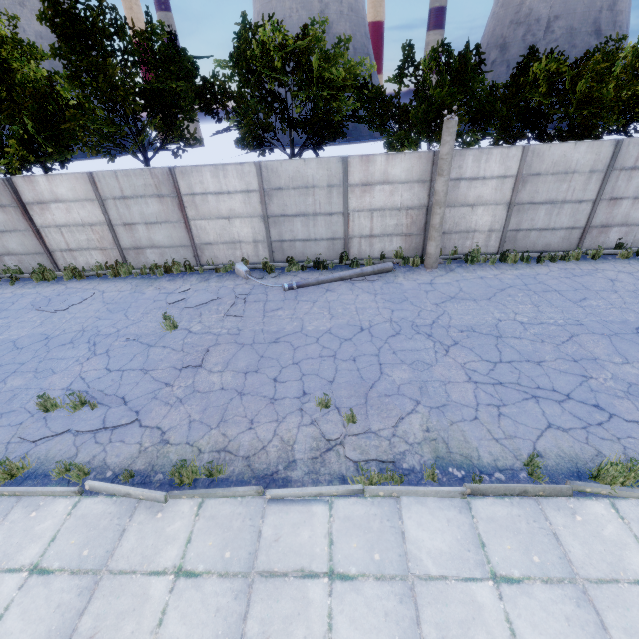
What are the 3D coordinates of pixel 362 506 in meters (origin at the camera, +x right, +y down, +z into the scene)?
(0.64, 2.77, 4.72)

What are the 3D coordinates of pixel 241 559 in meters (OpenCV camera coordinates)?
(-1.04, 3.19, 4.24)

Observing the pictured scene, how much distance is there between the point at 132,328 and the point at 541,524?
10047mm

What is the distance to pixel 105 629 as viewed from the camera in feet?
12.2

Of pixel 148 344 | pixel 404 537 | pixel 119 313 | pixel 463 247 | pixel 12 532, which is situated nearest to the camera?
pixel 404 537

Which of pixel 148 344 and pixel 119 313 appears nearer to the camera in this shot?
pixel 148 344

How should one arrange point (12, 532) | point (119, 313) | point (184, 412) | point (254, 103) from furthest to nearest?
point (254, 103)
point (119, 313)
point (184, 412)
point (12, 532)

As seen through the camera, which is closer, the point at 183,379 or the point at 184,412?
the point at 184,412

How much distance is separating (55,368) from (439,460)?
9.02m

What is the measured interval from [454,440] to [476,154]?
9.56 meters

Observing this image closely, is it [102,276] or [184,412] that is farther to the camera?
[102,276]

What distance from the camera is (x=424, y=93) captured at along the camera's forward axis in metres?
14.0

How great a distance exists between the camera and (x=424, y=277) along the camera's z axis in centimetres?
1109

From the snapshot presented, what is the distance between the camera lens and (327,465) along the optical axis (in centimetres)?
531

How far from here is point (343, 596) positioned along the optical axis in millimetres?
3855

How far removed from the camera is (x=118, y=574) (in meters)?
4.18

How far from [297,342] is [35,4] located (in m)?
97.8

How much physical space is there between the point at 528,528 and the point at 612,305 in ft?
25.3

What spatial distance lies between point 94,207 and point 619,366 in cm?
1660

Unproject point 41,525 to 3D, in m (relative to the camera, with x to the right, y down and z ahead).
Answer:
(-4.14, 3.07, 4.76)

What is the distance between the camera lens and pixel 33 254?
13070 mm

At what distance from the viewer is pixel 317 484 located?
505 cm

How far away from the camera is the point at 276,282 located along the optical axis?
37.6ft
